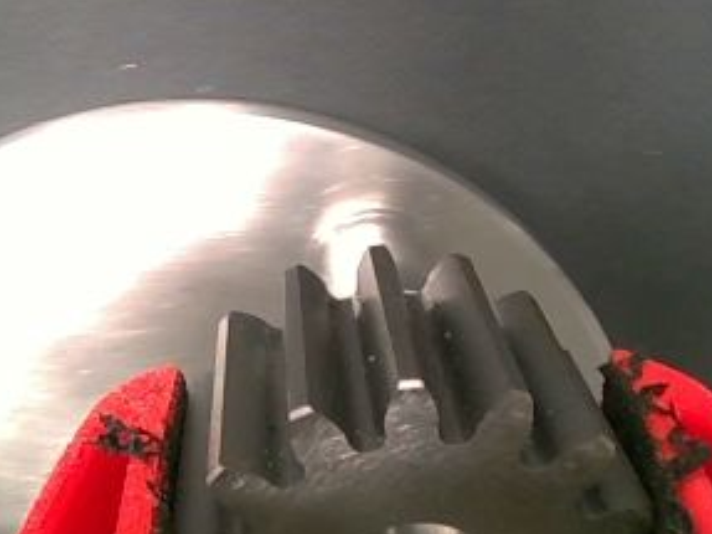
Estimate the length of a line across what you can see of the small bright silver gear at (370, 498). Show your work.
Physical size ~ 3.7 cm
Opposite edges: (194, 495), (646, 504)
Apparent size = sqrt((646 - 194)**2 + (504 - 495)**2) = 452 px
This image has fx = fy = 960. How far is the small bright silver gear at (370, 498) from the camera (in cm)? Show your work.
Depth = focal length * physical size / apparent size = 960 * 3.7 / 452 = 7.9 cm
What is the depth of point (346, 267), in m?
0.14
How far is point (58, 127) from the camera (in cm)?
13.5
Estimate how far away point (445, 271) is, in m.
0.10
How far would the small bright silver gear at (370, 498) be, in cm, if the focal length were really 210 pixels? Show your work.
Depth = focal length * physical size / apparent size = 210 * 3.7 / 452 = 1.7 cm
